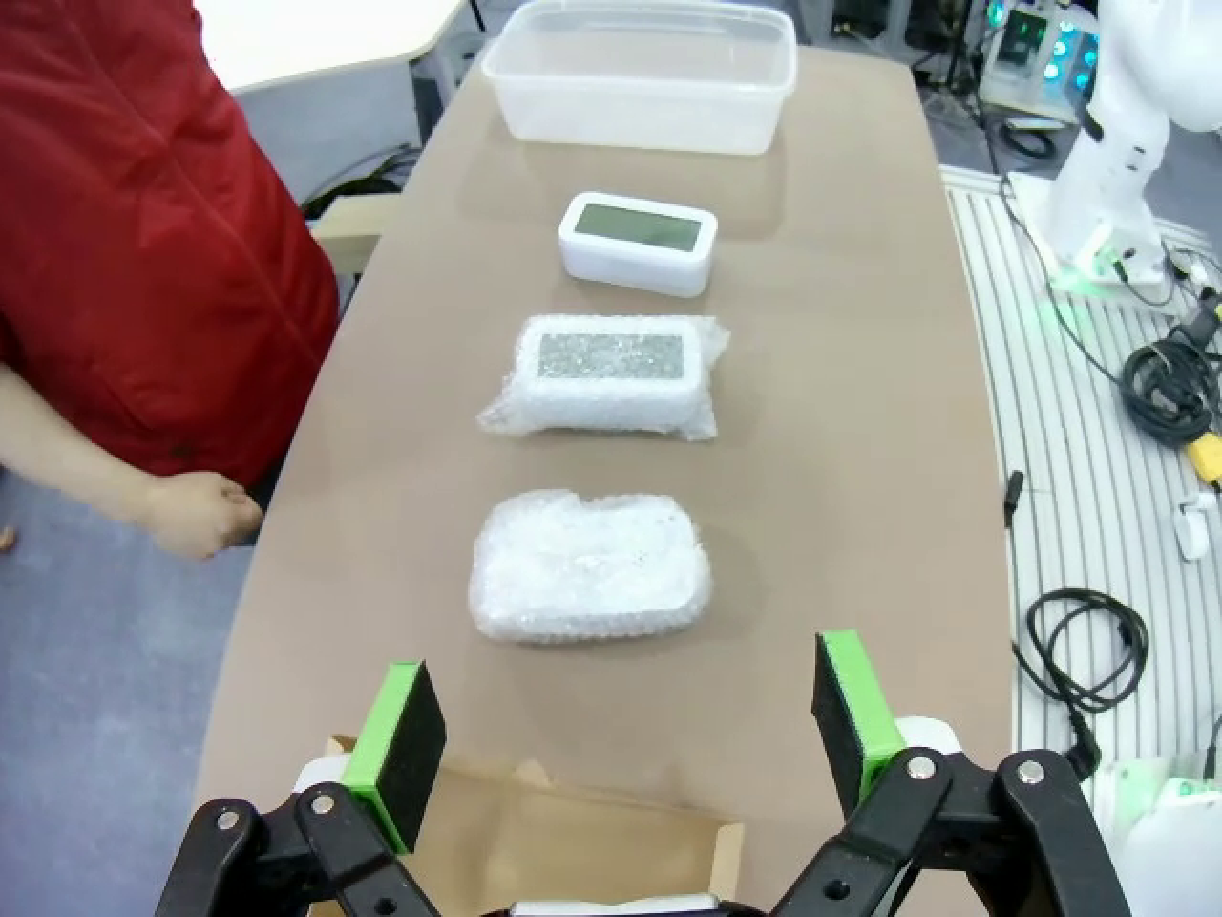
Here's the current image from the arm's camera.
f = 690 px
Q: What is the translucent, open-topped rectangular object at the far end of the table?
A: A plastic storage container
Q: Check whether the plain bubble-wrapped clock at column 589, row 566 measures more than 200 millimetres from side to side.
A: No
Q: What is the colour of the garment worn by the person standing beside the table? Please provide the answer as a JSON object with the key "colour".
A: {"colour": "red"}
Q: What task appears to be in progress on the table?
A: Small white devices with display screens appear to be being wrapped in bubble wrap and packed into a cardboard box.
